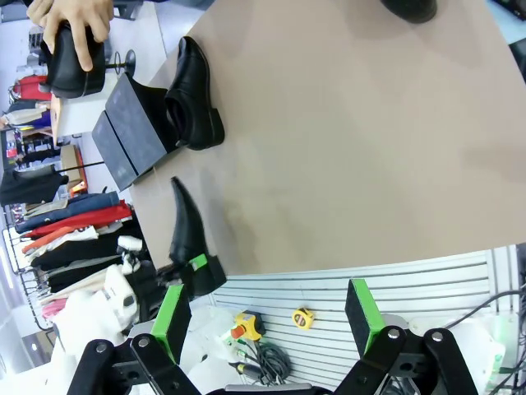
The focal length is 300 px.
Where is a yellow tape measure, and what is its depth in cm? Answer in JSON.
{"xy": [302, 317], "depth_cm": 76.0}
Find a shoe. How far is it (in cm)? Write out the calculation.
Pixel: (198, 123)
Edge pixels: (165, 100), (209, 89)
Size in pixels = √((209 - 165)² + (100 - 89)²) = 45 px
True size ≈ 9.3 cm
Distance = focal length · true size / size in pixels = 300 · 9.3 / 45 = 62.0 cm
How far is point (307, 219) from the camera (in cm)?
51.8
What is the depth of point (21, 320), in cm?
299.7
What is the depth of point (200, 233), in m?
0.64
